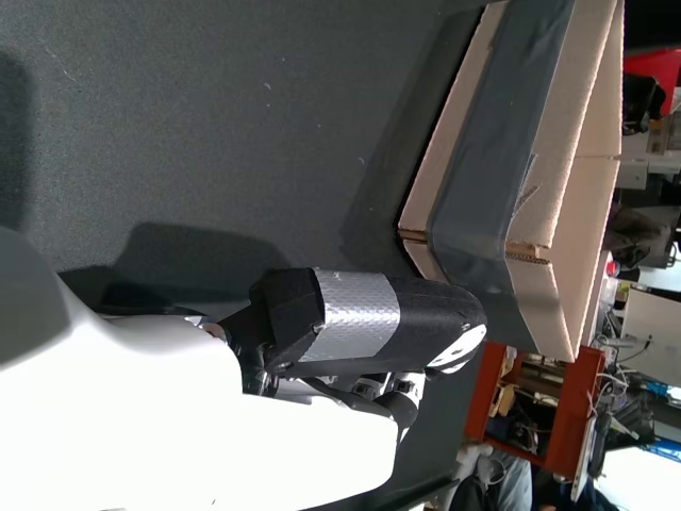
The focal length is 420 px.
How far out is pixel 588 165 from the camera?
0.42 m

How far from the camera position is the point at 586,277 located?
0.38 m

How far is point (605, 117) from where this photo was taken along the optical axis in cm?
38.5

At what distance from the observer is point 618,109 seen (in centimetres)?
37.6
